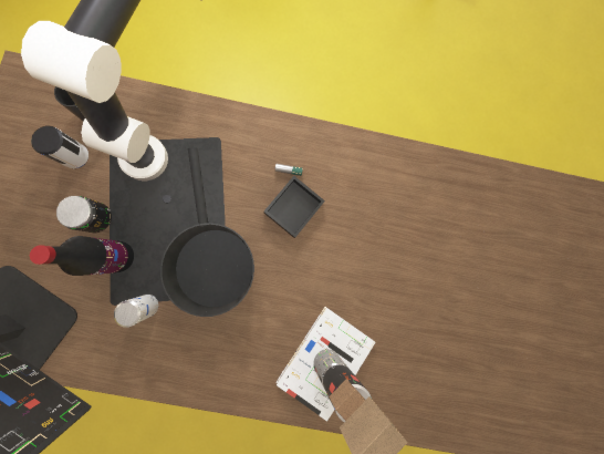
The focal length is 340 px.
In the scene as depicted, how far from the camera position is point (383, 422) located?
18.78 inches

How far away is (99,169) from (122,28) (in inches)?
16.75

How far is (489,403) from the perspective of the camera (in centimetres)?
90.1

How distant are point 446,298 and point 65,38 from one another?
952mm

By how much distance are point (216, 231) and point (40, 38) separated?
0.510m

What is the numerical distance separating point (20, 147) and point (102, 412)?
1289 millimetres

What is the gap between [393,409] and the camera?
34.29 inches

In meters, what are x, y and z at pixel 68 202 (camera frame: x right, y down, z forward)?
(-0.507, -0.054, 0.721)

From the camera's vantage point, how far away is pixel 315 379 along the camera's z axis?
837 millimetres

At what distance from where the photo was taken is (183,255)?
2.758 feet

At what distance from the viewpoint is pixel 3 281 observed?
781 millimetres

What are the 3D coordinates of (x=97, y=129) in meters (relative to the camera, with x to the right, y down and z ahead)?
(-0.373, -0.179, 0.605)

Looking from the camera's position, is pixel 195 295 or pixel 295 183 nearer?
pixel 195 295

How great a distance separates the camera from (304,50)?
1844 mm

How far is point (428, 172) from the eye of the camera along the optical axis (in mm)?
943

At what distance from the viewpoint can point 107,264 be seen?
0.695 meters

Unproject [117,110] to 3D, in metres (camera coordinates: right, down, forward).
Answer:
(-0.330, -0.209, 0.593)

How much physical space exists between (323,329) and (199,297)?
313 mm

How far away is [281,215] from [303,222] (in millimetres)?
60
